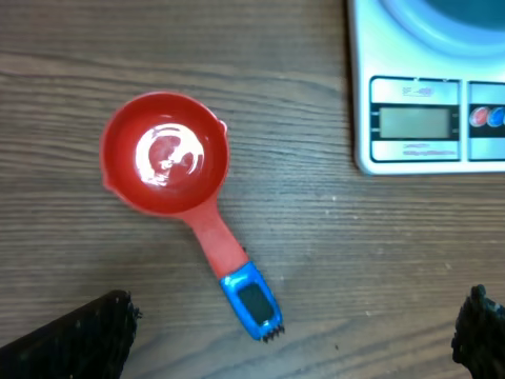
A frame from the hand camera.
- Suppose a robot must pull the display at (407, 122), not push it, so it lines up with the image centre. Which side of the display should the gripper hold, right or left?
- left
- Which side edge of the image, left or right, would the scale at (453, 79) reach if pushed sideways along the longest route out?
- left
